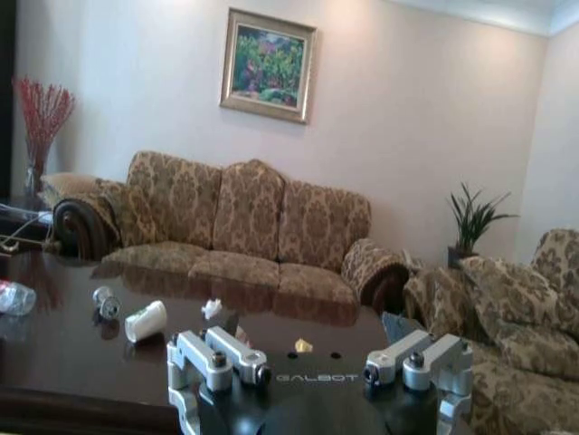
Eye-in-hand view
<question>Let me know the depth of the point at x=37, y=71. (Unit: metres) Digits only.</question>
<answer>2.70</answer>
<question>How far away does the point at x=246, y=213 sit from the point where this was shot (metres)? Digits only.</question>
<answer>2.54</answer>
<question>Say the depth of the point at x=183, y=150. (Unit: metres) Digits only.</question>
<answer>2.80</answer>
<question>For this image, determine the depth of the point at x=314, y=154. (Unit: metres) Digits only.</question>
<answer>2.87</answer>
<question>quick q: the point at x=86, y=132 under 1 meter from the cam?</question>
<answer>no</answer>
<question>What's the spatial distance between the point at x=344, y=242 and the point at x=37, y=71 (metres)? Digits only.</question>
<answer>3.04</answer>
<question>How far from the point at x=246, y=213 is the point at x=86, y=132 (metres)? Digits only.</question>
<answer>1.66</answer>
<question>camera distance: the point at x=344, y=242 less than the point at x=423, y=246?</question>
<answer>yes</answer>
